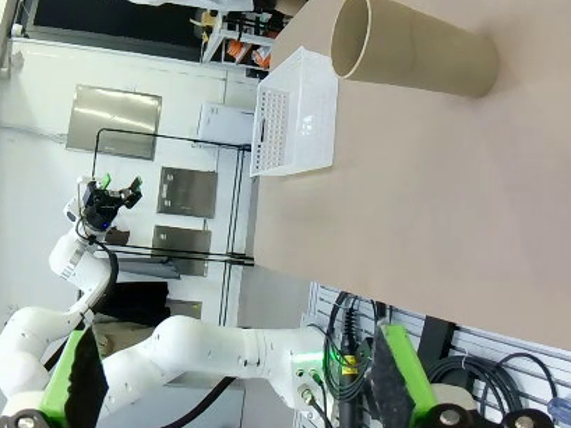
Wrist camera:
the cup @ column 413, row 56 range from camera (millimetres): 438
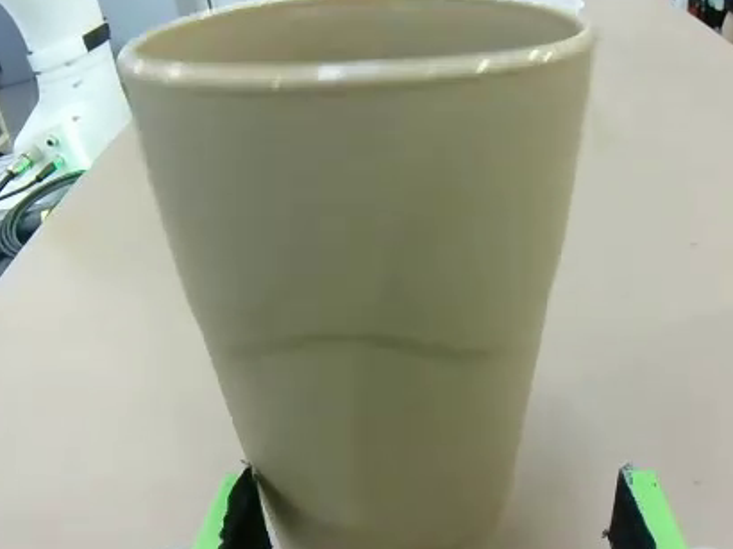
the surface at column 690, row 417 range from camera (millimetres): 216
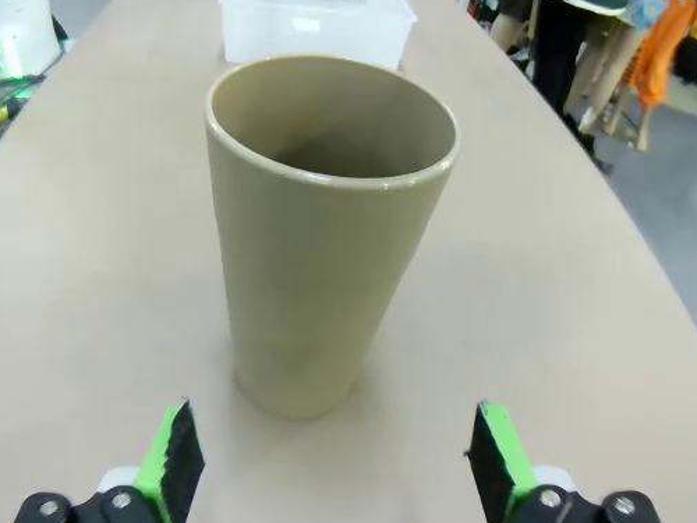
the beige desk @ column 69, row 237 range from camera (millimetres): 309
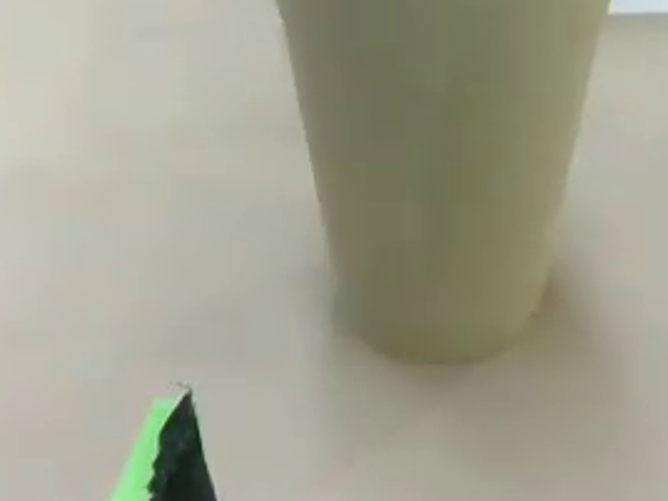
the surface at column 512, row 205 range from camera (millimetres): 215
